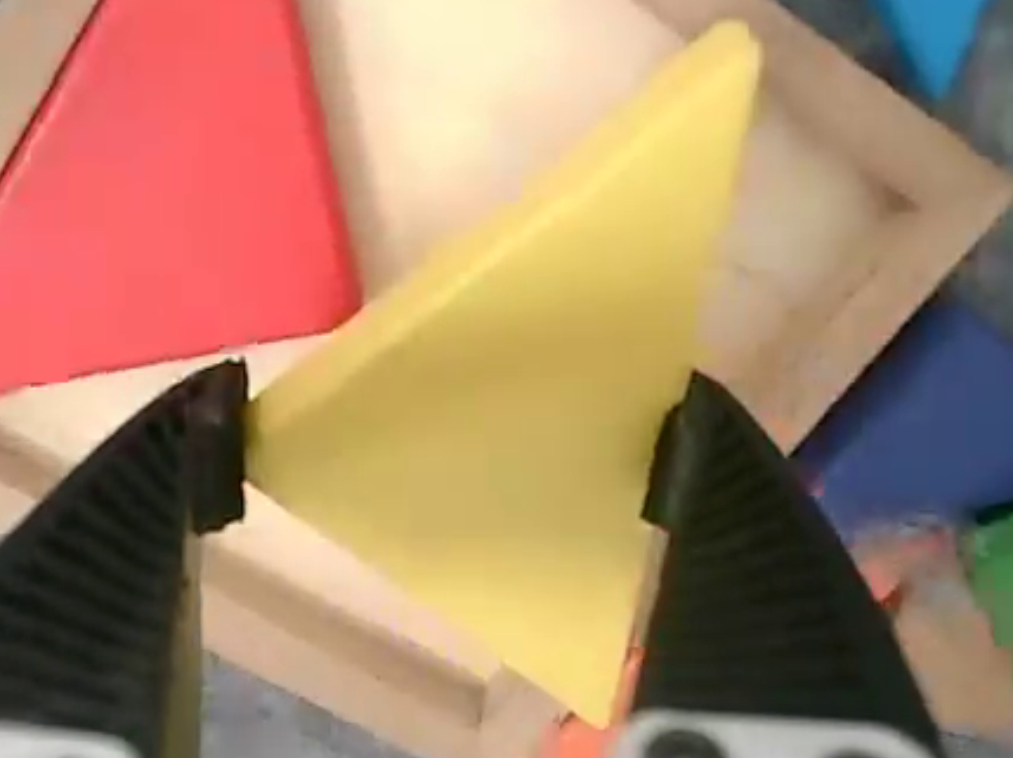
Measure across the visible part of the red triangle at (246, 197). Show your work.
True size ≈ 4.5 cm
Edges: (53, 88), (351, 257)
Size in the image = √((351 - 53)² + (257 - 88)²) = 343 px
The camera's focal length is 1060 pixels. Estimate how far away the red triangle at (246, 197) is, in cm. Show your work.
Depth = focal length · true size / size in the image = 1060 · 4.5 / 343 = 13.9 cm
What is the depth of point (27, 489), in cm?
15.5
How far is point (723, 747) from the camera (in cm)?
7.4
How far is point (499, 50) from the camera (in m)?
0.14
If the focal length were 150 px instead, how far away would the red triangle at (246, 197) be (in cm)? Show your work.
Depth = focal length · true size / size in the image = 150 · 4.5 / 343 = 2.0 cm
